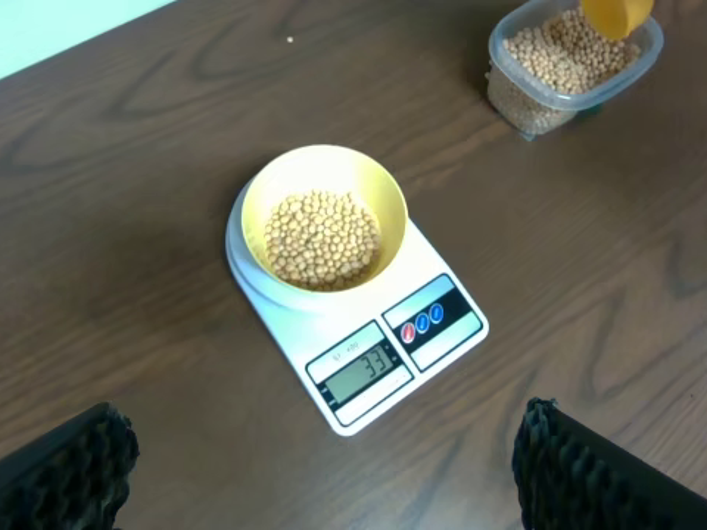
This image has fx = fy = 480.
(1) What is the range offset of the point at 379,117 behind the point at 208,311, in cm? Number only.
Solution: 9.6
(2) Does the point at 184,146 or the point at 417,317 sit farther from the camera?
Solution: point at 184,146
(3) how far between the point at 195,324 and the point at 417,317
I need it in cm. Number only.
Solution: 18.2
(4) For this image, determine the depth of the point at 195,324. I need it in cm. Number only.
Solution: 38.9
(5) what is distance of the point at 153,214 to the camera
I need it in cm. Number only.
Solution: 42.4
